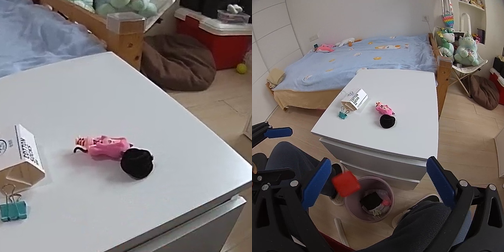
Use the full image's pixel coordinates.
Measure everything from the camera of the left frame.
Where along the depth axis is the black ball at x=136, y=163, counting from the camera (meters)? Reply in plain English.
=> 0.299 meters or so.
How big is the depth gap between the pink toy at x=102, y=146 and the surface at x=18, y=245 (meters)? Reply in plain English.
=> The gap is 0.081 meters.
Of the teal binder clip at x=13, y=207 and the surface at x=227, y=149, which sits deeper in the scene? Reply in plain English.
=> I'd go with the surface at x=227, y=149.
what is distance between the black ball at x=136, y=163 and the pink toy at x=102, y=146
Give it in meters. Reply in plain English.
=> Looks like 0.041 meters.
How much is the distance from the teal binder clip at x=13, y=207 to the white table at x=75, y=239 (meters)? Reply in plain English.
=> I get 0.068 meters.
What's the depth to the white table at x=75, y=239 (meters)? Reply in plain English.
=> Somewhere near 0.240 meters.
How much is the distance from the surface at x=199, y=41 to the surface at x=160, y=7 (meters)? Reply in plain English.
=> Best guess: 0.427 meters.
